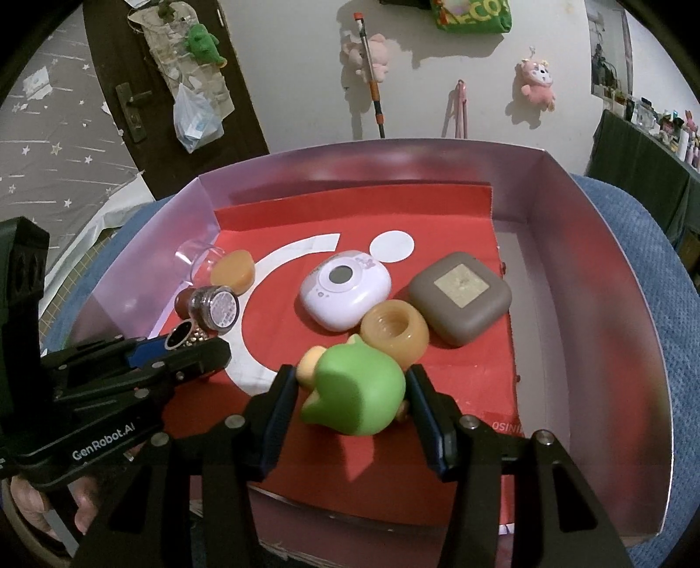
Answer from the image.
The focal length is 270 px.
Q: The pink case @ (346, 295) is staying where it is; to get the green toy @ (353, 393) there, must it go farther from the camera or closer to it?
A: farther
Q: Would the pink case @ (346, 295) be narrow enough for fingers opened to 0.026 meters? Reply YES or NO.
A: NO
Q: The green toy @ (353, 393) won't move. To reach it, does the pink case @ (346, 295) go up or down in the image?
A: down
